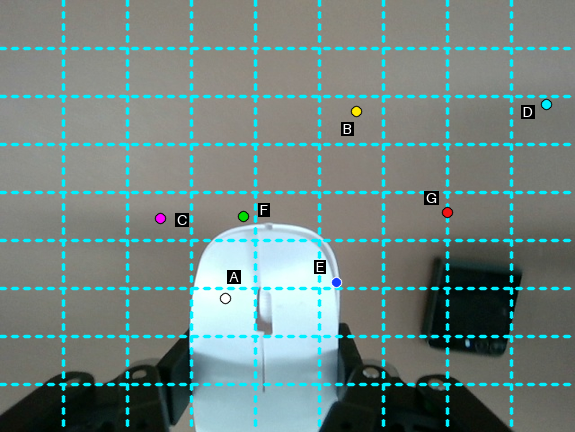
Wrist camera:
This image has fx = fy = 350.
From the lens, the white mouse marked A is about 127 mm away.
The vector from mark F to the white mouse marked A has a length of 194 mm.
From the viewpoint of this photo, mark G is 311 mm away.
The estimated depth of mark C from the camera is 321 mm.
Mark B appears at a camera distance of 304 mm.
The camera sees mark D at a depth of 297 mm.
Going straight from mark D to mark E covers 290 mm.
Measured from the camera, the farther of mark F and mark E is mark F.
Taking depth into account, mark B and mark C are 201 mm apart.
